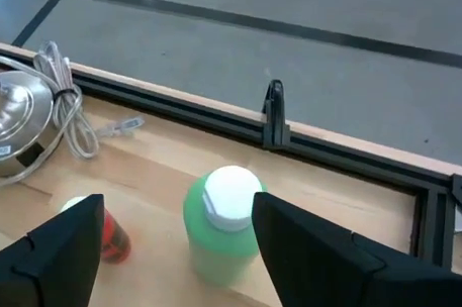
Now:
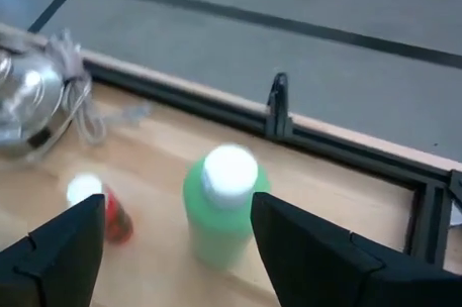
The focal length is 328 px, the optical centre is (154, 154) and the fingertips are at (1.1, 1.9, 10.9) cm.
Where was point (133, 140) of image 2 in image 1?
[128, 154]
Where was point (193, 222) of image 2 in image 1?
[194, 239]
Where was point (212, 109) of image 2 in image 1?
[208, 119]
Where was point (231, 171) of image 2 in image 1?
[230, 184]
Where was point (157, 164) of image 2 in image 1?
[153, 178]
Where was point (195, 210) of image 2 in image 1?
[195, 226]
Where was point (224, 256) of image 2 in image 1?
[227, 274]
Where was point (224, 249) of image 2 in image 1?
[227, 268]
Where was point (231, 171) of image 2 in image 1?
[229, 184]
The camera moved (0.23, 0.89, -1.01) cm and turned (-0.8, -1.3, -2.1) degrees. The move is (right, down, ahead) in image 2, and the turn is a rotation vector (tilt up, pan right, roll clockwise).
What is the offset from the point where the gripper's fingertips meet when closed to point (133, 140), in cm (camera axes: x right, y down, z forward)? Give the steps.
Same point in image 1: (128, 154)
Lens distortion: small
Without the rotation = (128, 154) rotated by (0.8, 1.3, 2.1) degrees = (136, 149)
Parallax in y = 149 − 140 = 9 px, too small to triangulate
Estimated depth ≈ 36.9 cm
Right of the camera = (x − centre x) × depth / focal length = (133 − 154) × 36.9 / 328 = -2.4 cm
Down from the camera = (y − centre y) × depth / focal length = (140 − 154) × 36.9 / 328 = -1.6 cm
Offset = (right, down, depth) − fingertips = (-2.4, -1.6, 36.9) − (1.1, 1.9, 10.9) = (-3.5, -3.5, 26.0) cm
Between the fingers? no
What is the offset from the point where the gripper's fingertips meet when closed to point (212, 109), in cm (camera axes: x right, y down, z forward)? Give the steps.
Same point in image 1: (208, 119)
Lens distortion: small
Without the rotation = (208, 119) rotated by (0.8, 1.3, 2.1) degrees = (217, 116)
Parallax in y = 116 − 109 = 7 px, too small to triangulate
Estimated depth ≈ 35.5 cm
Right of the camera = (x − centre x) × depth / focal length = (212 − 154) × 35.5 / 328 = 6.3 cm
Down from the camera = (y − centre y) × depth / focal length = (109 − 154) × 35.5 / 328 = -4.9 cm
Offset = (right, down, depth) − fingertips = (6.3, -4.9, 35.5) − (1.1, 1.9, 10.9) = (5.2, -6.8, 24.6) cm
Between the fingers? no
